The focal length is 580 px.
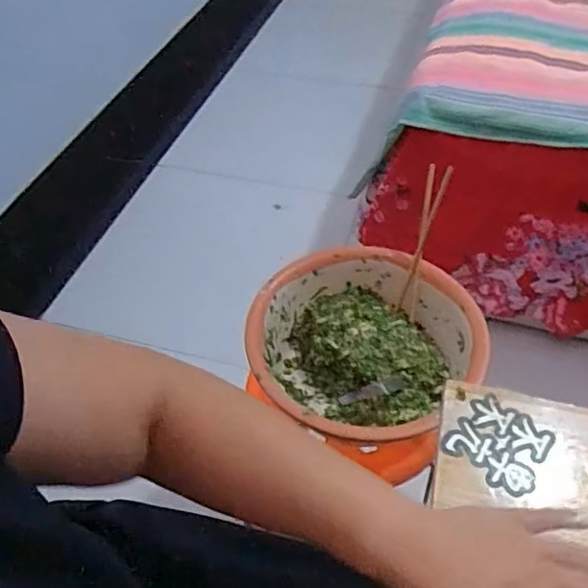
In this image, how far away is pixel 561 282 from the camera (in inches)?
42.06

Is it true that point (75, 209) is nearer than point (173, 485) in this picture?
No

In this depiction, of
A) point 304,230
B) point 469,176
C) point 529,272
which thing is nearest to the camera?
point 469,176

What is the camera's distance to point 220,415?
1.211 feet

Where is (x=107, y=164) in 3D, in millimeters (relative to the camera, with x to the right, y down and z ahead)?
(-492, -341, 1521)

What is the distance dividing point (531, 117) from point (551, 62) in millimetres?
162

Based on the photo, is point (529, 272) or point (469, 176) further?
point (529, 272)

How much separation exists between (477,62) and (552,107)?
162 millimetres

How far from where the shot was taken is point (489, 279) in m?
1.120

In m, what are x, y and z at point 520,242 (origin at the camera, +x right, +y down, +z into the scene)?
(0.408, -0.093, 1.040)

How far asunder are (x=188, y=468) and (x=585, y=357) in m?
1.109

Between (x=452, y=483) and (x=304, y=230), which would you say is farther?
(x=304, y=230)

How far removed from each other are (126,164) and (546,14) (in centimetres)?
104.0

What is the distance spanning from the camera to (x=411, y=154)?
97.9 centimetres

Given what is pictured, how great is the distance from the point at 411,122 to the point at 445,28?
0.286 m

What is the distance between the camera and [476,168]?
959 millimetres

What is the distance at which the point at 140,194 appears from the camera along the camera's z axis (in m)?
1.515

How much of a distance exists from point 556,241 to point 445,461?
681mm

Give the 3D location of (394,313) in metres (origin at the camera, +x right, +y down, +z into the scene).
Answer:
(0.141, 0.028, 0.811)

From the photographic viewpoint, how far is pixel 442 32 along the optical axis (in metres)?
1.098

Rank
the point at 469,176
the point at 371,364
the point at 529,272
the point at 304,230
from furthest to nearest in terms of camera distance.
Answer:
the point at 304,230 > the point at 529,272 > the point at 469,176 > the point at 371,364

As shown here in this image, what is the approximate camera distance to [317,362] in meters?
0.780

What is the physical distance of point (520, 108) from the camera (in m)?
0.912
